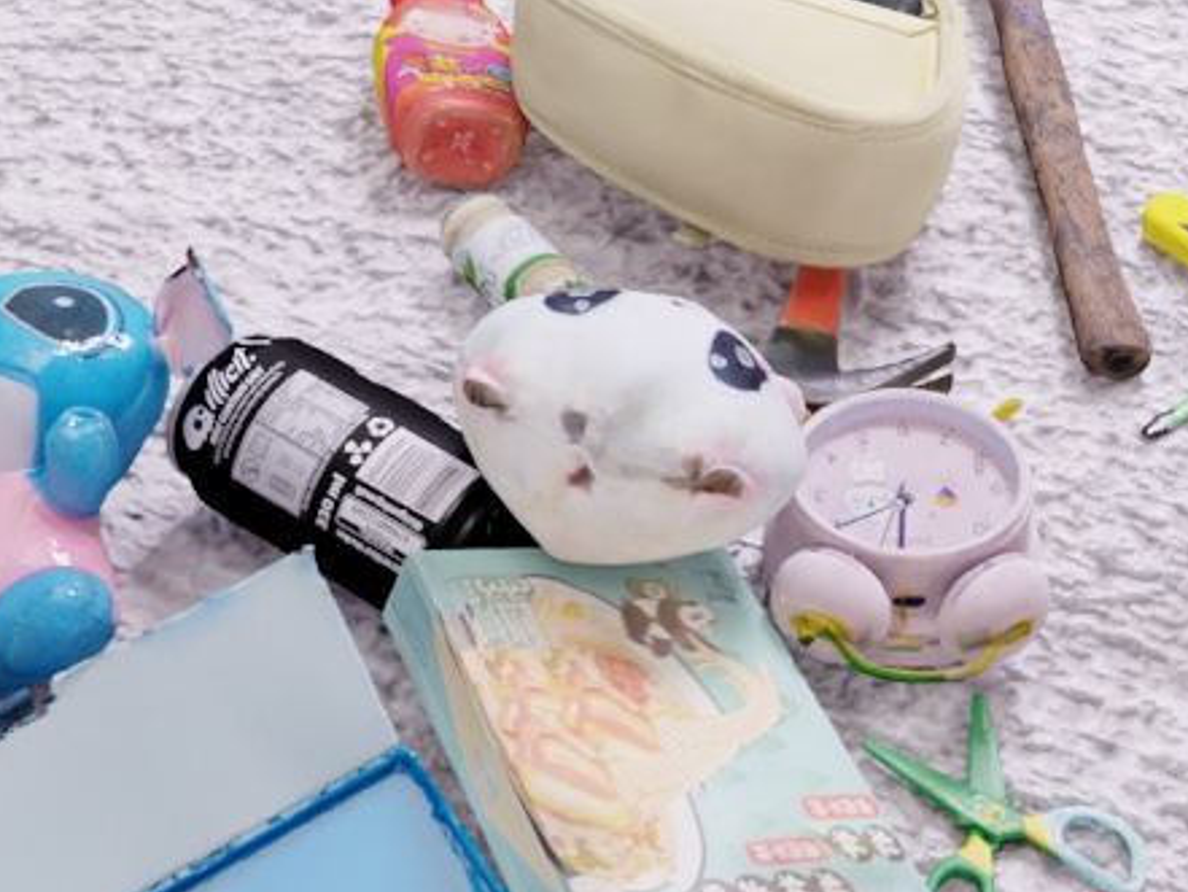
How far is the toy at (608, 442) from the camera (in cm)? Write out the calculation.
Edge pixels: (458, 424), (804, 424)
Physical size ≈ 13.6 cm
Apparent size = 804 - 458 = 346 px
Focal length ≈ 2470 px
Depth = focal length × physical size / apparent size = 2470 × 13.6 / 346 = 97.1 cm
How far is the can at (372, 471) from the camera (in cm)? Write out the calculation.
Edge pixels: (218, 352), (533, 547)
Physical size ≈ 15.1 cm
Apparent size = √((533 - 218)² + (547 - 352)²) = 370 px
Depth = focal length × physical size / apparent size = 2470 × 15.1 / 370 = 100.8 cm
